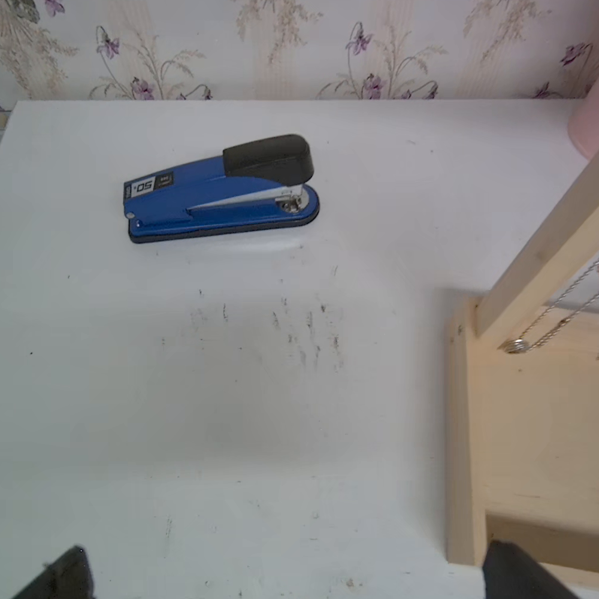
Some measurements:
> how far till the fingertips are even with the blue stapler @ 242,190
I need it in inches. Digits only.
10.0
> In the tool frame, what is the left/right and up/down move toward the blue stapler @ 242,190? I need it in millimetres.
38 to the left / 44 up
